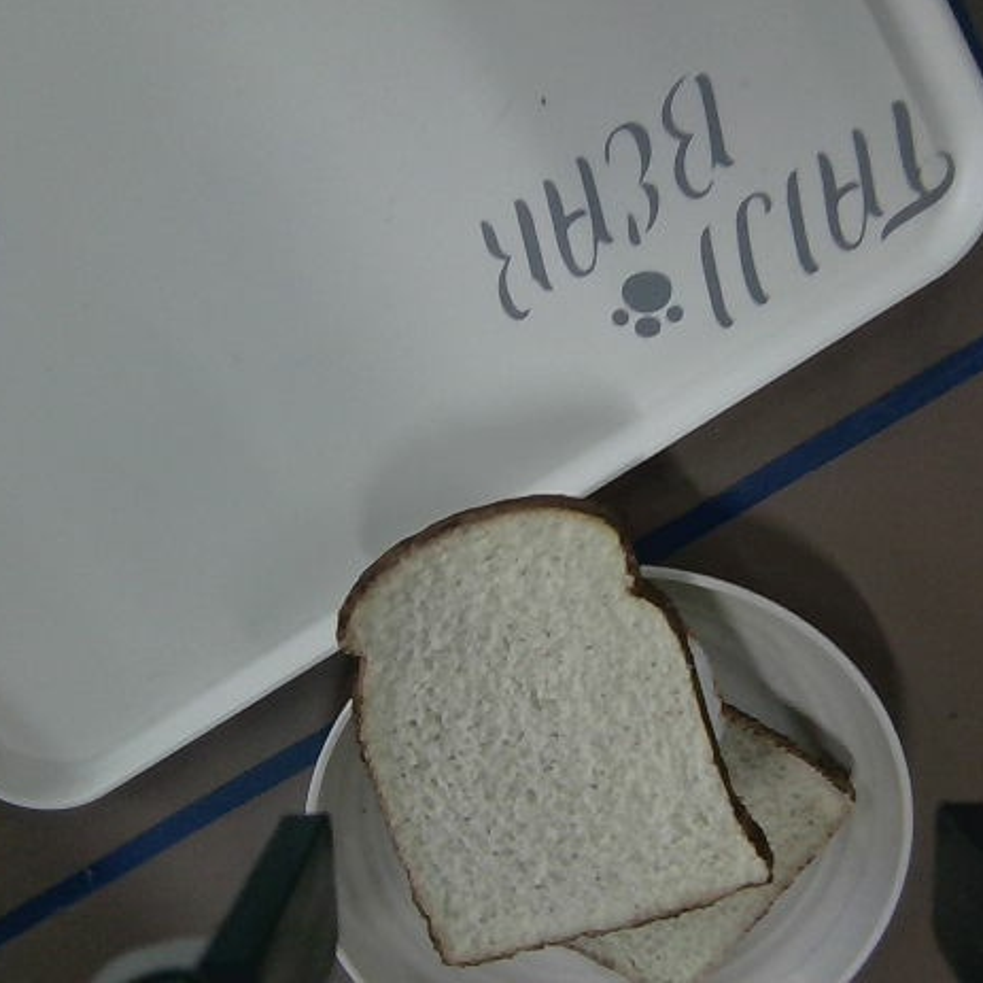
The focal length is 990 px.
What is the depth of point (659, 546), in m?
0.32
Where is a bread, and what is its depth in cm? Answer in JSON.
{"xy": [542, 759], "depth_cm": 29.1}
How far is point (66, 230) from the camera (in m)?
0.29
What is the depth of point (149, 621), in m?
0.33
